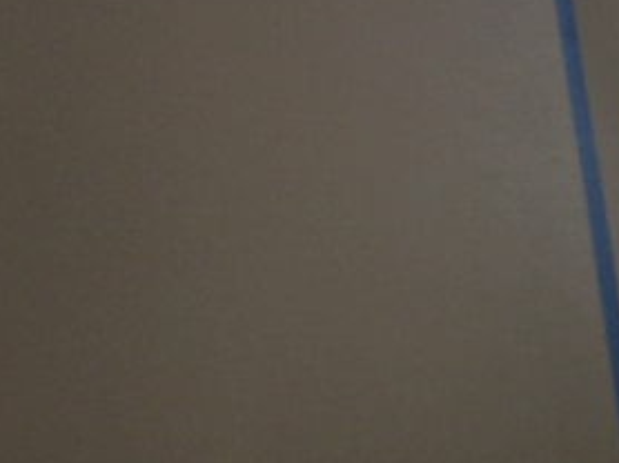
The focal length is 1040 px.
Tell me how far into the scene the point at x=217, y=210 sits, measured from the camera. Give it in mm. 452
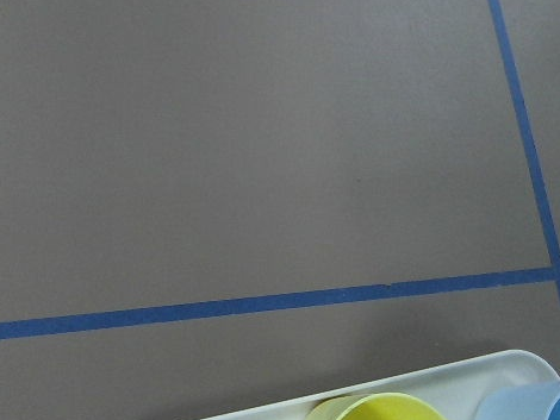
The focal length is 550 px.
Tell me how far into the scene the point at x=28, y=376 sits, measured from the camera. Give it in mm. 322
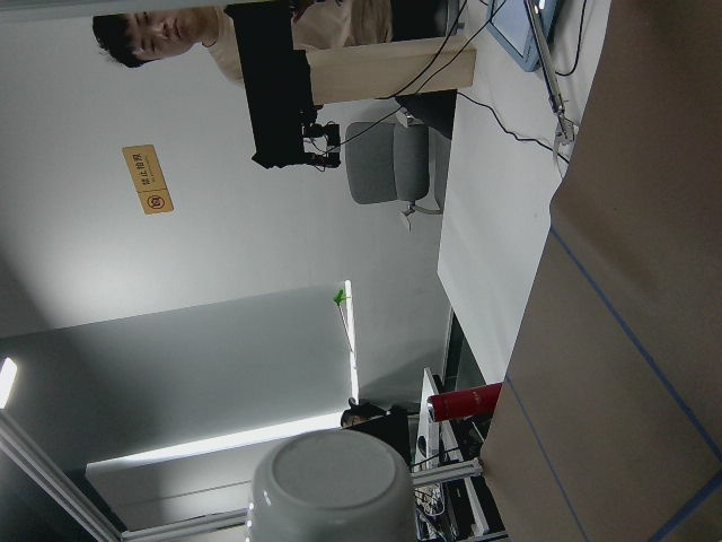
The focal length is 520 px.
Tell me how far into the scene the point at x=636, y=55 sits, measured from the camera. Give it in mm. 565
